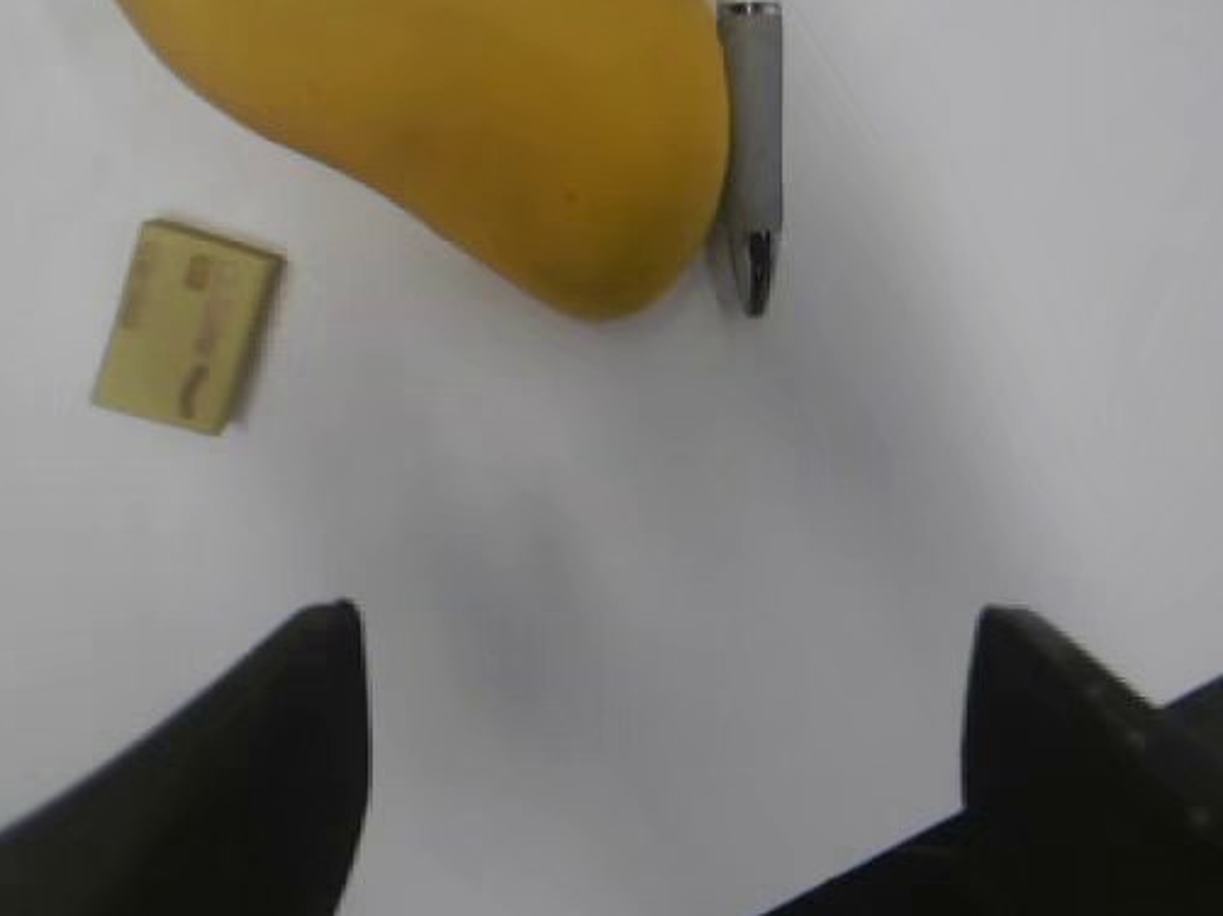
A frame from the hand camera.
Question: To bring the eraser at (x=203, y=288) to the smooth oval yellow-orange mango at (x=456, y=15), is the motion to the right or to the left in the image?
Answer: right

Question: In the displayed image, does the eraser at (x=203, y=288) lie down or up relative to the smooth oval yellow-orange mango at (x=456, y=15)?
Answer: down

